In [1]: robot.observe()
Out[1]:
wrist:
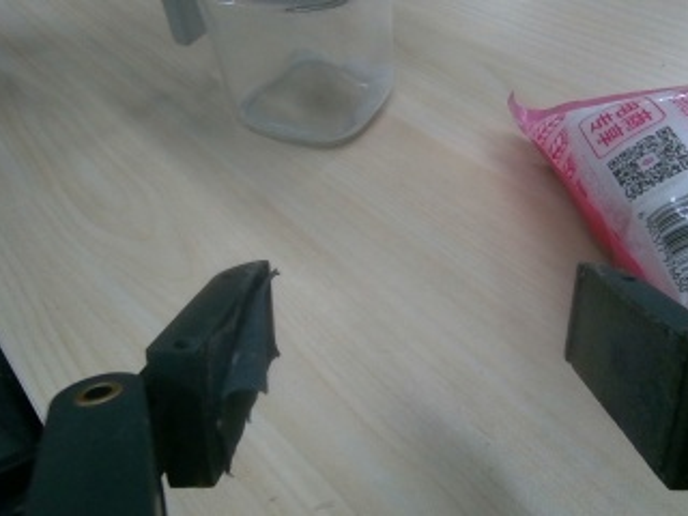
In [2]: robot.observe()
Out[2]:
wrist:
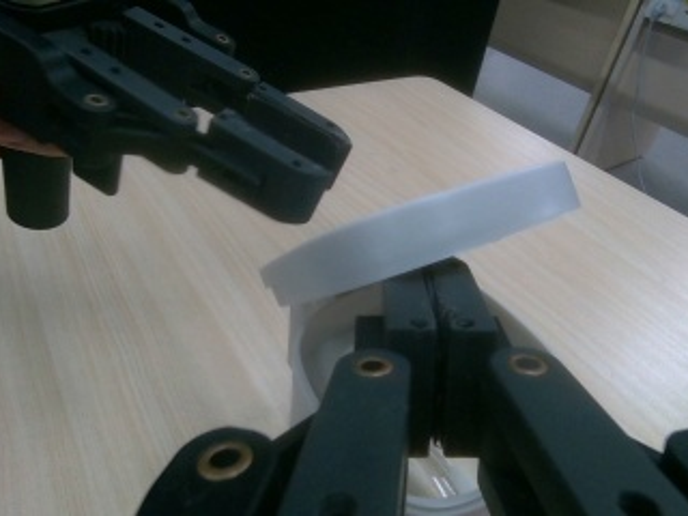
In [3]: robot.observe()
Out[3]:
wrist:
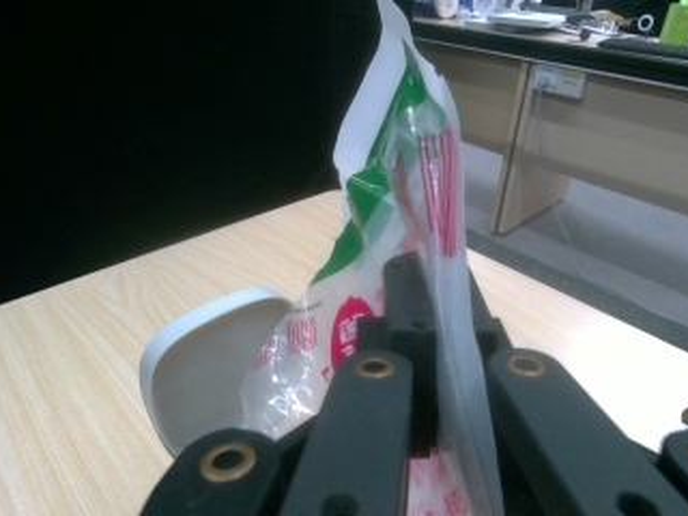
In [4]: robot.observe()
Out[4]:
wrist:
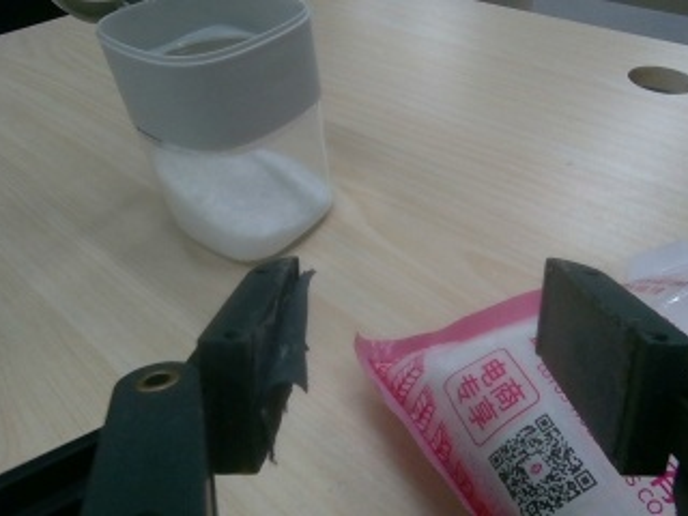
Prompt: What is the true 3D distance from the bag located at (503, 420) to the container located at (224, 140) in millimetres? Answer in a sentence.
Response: The vector from the bag located at (503, 420) to the container located at (224, 140) has a length of 141 mm.

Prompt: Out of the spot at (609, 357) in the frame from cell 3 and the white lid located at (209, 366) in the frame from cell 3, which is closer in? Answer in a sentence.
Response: From the camera's viewpoint, the closer of the spot at (609, 357) in the frame from cell 3 and the white lid located at (209, 366) in the frame from cell 3 is the white lid located at (209, 366) in the frame from cell 3.

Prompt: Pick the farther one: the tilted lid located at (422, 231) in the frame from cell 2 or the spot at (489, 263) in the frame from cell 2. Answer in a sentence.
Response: Comparing the tilted lid located at (422, 231) in the frame from cell 2 with the spot at (489, 263) in the frame from cell 2, the object at greater depth is the spot at (489, 263) in the frame from cell 2.

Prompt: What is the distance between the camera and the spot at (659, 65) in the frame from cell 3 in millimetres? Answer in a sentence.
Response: Relative to the camera, the spot at (659, 65) in the frame from cell 3 sits at a depth of 1015 mm.

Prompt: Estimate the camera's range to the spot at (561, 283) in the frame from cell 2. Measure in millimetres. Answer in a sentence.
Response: The depth of the spot at (561, 283) in the frame from cell 2 is 323 mm.

